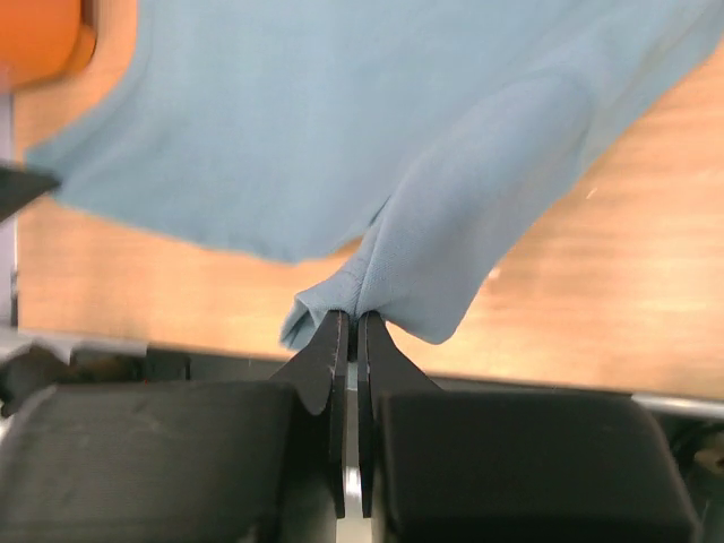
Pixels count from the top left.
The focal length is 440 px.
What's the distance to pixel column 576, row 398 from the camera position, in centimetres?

3.5 cm

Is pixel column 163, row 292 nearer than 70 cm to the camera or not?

yes

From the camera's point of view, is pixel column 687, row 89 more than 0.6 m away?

no

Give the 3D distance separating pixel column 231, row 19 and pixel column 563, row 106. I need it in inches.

14.8 in

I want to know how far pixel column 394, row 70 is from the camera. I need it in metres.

0.409 m

